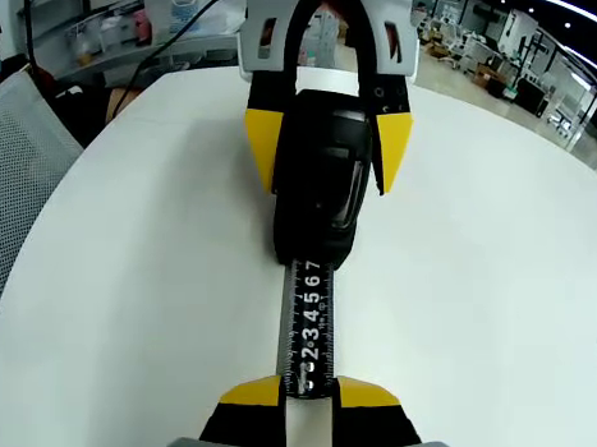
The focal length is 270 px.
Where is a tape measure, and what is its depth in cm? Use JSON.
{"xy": [311, 337], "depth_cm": 12.8}
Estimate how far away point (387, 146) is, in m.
0.13
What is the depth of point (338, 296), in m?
0.16
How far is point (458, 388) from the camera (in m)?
0.13
